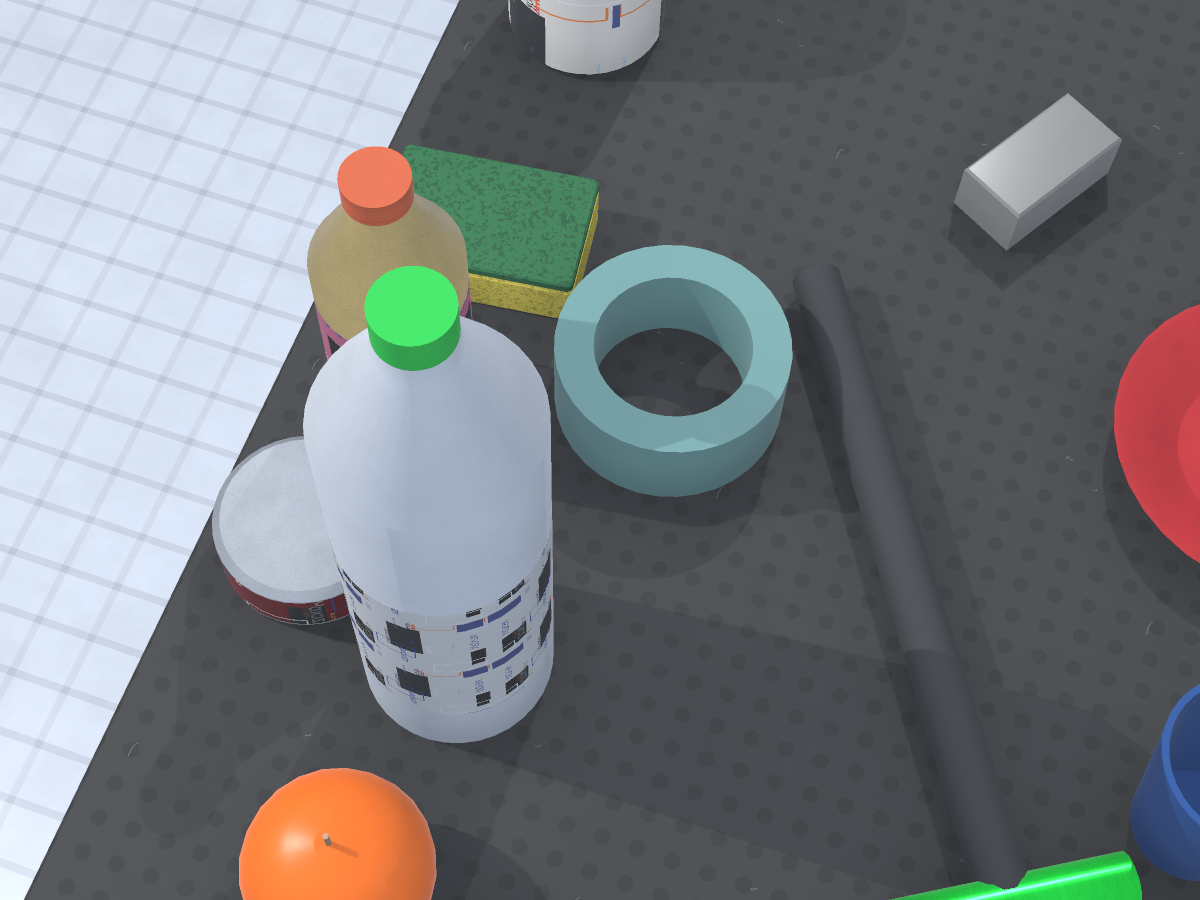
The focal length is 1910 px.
Q: What depth would a depth sensor at the camera report for the point at (516, 691)? In cm, please.
A: 83.7
Q: How far back from the sponge at (513, 225) is the point at (234, 422) along the optical axis? In cm, please.
A: 80.3
Q: How far is the block at (1037, 171) from where the picture was taken? In cm, please.
A: 97.7
Q: How far is the point at (337, 810) from where the picture was taken? In cm, please.
A: 77.8
Q: What's the camera's distance to the bottle at (438, 509)? In cm, please.
A: 65.6
Q: How far does the point at (337, 810) sit from the block at (1037, 171)? In cm, please.
A: 48.2
